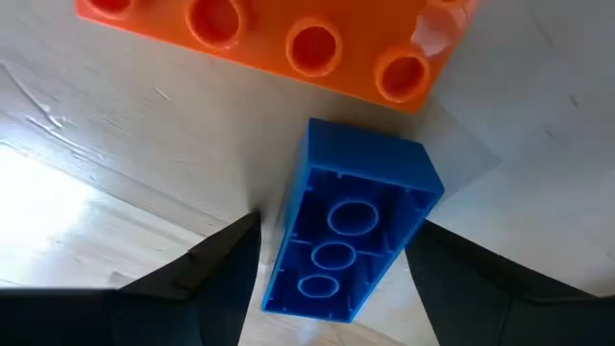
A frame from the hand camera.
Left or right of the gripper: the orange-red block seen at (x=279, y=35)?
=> left
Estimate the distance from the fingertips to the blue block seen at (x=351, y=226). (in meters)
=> ~0.028m
